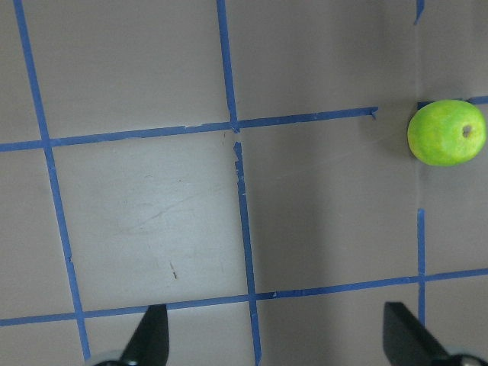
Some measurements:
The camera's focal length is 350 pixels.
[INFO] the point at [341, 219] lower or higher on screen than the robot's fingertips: higher
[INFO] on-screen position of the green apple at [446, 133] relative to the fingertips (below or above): above
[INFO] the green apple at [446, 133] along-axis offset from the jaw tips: 0.25 metres
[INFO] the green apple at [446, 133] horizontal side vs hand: right
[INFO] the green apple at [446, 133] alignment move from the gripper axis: right 0.21 metres, then up 0.09 metres
